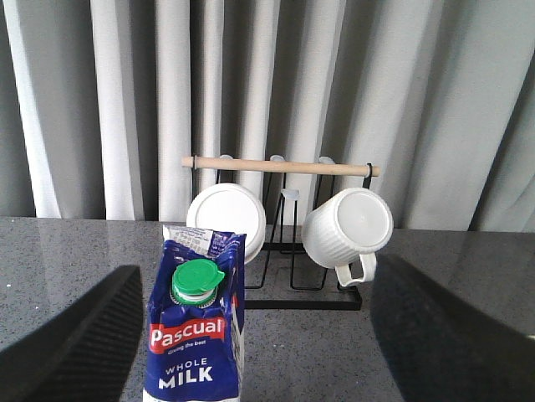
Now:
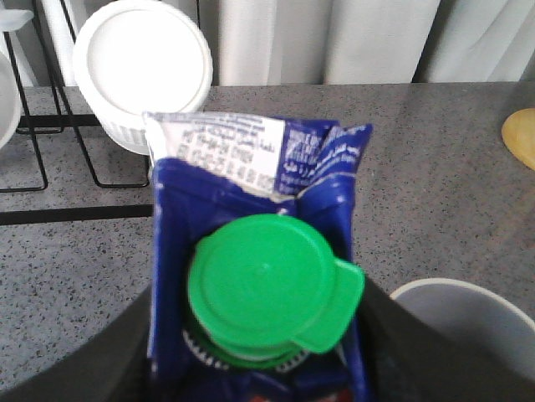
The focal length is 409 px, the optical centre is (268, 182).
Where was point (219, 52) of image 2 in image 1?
hidden
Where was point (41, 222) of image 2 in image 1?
[260, 309]
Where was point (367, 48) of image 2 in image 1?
[437, 206]
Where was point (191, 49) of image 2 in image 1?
[384, 211]
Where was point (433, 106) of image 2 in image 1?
[488, 248]
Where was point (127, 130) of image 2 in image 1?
[353, 251]
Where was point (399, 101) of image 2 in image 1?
[463, 243]
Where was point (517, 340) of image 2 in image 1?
out of view
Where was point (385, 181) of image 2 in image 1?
[470, 296]
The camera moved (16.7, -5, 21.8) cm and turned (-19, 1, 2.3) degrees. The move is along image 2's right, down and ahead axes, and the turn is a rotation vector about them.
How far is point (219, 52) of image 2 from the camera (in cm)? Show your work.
In image 1: hidden, so can't triangulate
Depth by eye: about 49.6 cm
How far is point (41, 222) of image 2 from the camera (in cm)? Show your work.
In image 1: (260, 309)
Lens distortion: small
Without the rotation = (260, 309) rotated by (19, -1, -2.3) degrees = (256, 170)
Shift in x = 256 - 41 = 215 px
Pixels from centre = 256 - 268 = -12 px
Depth = (focal length * move right - pixels from centre * move ahead) / shift = (409 * 16.7 - (-12) * 21.8) / 215 = (6830.3 - (-261.6)) / 215 = 7091.9 / 215 = 33.0 cm
